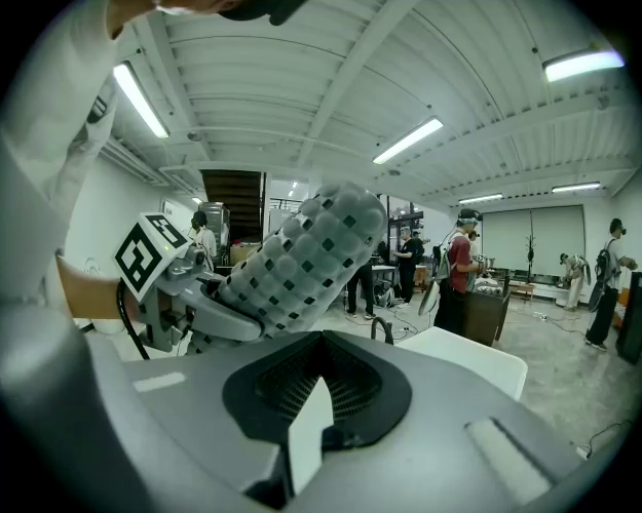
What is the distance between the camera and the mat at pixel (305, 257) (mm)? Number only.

150

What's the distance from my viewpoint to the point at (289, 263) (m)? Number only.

0.153

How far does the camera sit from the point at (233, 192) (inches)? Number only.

121.0

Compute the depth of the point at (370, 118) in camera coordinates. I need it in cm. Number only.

150.9

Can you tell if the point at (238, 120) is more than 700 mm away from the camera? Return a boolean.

true

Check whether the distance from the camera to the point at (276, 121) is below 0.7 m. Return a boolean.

false

